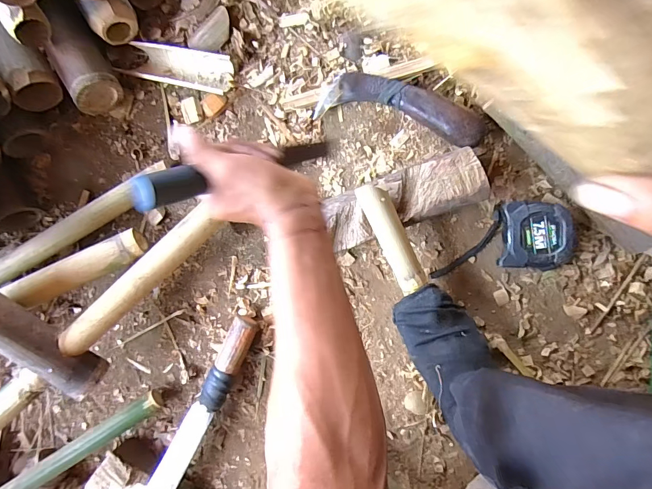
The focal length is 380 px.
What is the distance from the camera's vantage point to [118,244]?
491 millimetres

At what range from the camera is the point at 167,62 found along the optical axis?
0.551m

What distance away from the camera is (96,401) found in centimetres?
58.4

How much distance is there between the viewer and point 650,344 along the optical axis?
0.484 meters

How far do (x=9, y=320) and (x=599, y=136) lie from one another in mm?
568

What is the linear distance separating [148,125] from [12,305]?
0.303 meters

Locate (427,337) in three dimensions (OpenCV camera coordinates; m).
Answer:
(0.122, 0.112, 0.458)

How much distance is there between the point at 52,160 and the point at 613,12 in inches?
26.94

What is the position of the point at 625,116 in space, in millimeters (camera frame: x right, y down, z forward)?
(103, -44, 134)

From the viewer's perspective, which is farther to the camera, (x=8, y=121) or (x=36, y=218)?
(x=36, y=218)

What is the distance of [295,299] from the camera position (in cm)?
27.9

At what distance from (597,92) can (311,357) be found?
213 millimetres

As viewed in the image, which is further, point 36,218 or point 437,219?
point 36,218

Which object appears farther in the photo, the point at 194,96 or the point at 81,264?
the point at 194,96

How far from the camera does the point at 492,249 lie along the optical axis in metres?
0.511

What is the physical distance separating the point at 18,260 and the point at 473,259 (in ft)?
2.043

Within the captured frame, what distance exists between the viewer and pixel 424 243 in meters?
0.523

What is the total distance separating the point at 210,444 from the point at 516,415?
45.9 cm

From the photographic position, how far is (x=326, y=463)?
24.4 centimetres

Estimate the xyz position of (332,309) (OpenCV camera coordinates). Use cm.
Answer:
(0.5, 4.9, 28.3)

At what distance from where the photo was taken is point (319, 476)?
0.790 feet
